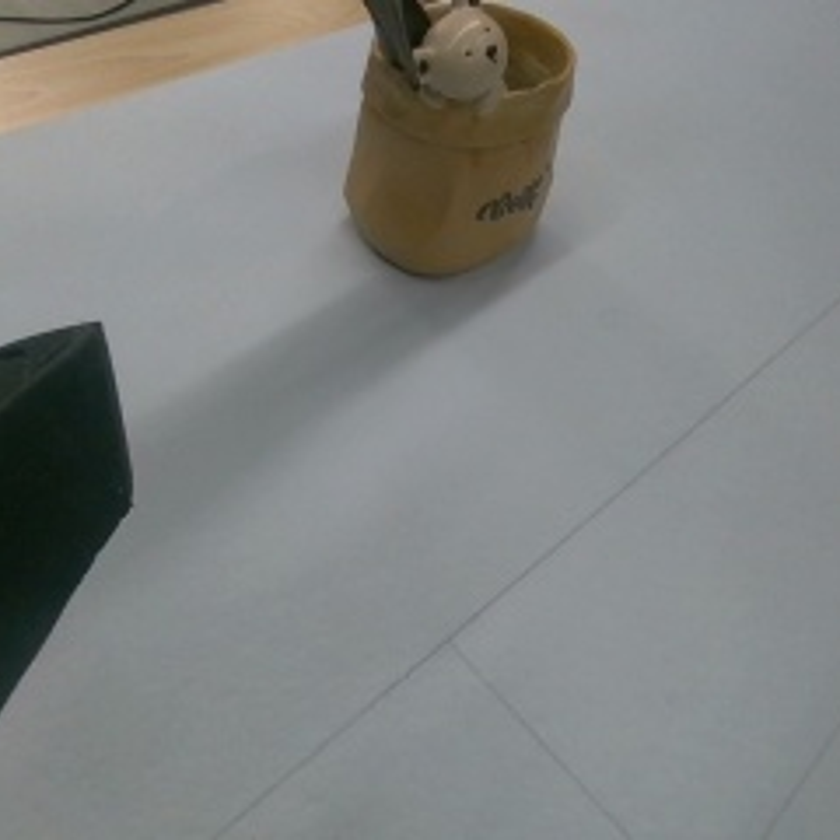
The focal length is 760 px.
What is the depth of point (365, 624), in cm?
21.8
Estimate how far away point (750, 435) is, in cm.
28.0
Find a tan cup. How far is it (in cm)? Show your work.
Position in the image: (453, 166)
Edges: (362, 117), (549, 161)
Size in the image = √((549 − 362)² + (161 − 117)²) = 192 px
Actual size ≈ 7.2 cm
Distance = focal length × actual size / size in the image = 760 × 7.2 / 192 = 28.5 cm
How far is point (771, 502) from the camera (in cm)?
26.3
